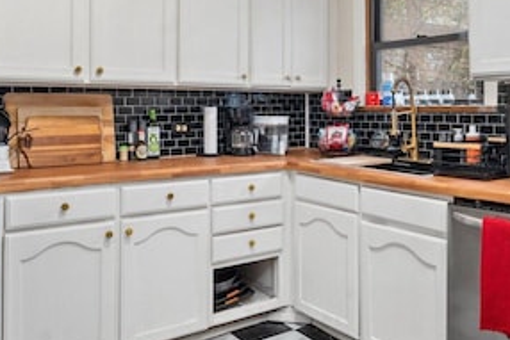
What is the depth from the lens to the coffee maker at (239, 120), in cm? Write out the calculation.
Edges: (238, 93), (240, 155)
Physical size across the view: about 35.7 cm
Size in the image = sqrt((240 - 238)^2 + (155 - 93)^2) = 62 px
Focal length: about 550 px
Distance from the camera = focal length * physical size / size in the image = 550 * 35.7 / 62 = 316.7 cm
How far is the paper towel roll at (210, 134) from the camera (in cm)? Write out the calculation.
Edges: (210, 105), (210, 156)
Physical size across the view: about 28.8 cm
Size in the image = 156 - 105 = 51 px
Distance from the camera = focal length * physical size / size in the image = 550 * 28.8 / 51 = 310.6 cm
